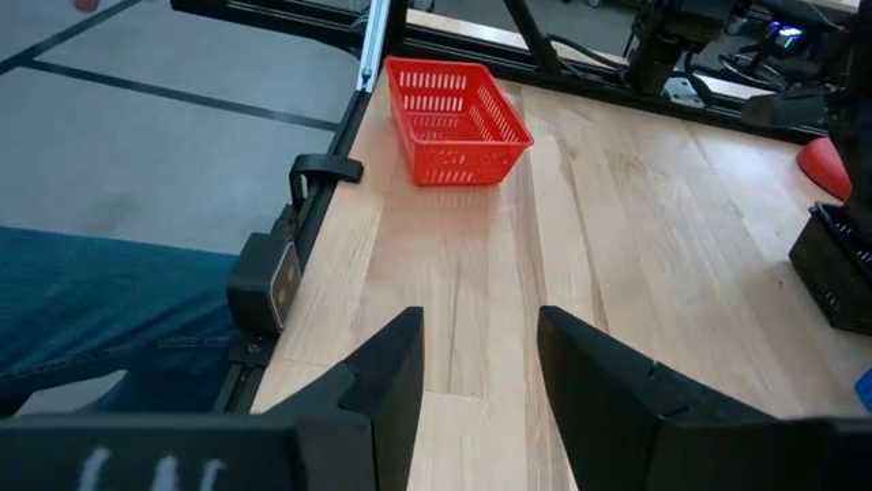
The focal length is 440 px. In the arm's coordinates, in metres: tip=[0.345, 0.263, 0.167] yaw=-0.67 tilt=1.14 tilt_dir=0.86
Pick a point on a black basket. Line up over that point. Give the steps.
Black basket: at (831, 253)
Going straight down, the gripper lands: below the picture
Offset right in the picture ~ 0.344 m
Offset up in the picture ~ 0.201 m
Picture right, in the arm's axes = (cos(yaw), sin(yaw)) = (cos(-0.67), sin(-0.67)) = (0.784, -0.621)
Picture up, in the arm's axes = (-sin(yaw), cos(yaw)) = (0.621, 0.784)
Move = offset right * picture right + offset up * picture up = 0.344 * (0.784, -0.621) + 0.201 * (0.621, 0.784) = (0.395, -0.056) m
New position = tip + move = (0.345, 0.263) + (0.395, -0.056) = (0.740, 0.207) m
Distance to move = sqrt(0.395**2 + (-0.056)**2) = 0.399 m
Lined up before the move (within 0.02 m)? 0.399 >= 0.02, so no
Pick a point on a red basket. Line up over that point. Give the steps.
Red basket: at (446, 122)
Going straight down, the gripper lands: below the picture
Offset right in the picture ~ 0.011 m
Offset up in the picture ~ 0.379 m
Picture right, in the arm's axes = (cos(yaw), sin(yaw)) = (cos(-0.67), sin(-0.67)) = (0.784, -0.621)
Picture up, in the arm's axes = (-sin(yaw), cos(yaw)) = (0.621, 0.784)
Move = offset right * picture right + offset up * picture up = 0.011 * (0.784, -0.621) + 0.379 * (0.621, 0.784) = (0.244, 0.290) m
New position = tip + move = (0.345, 0.263) + (0.244, 0.290) = (0.589, 0.553) m
Distance to move = sqrt(0.244**2 + 0.290**2) = 0.379 m
Lined up before the move (within 0.02 m)? 0.379 >= 0.02, so no
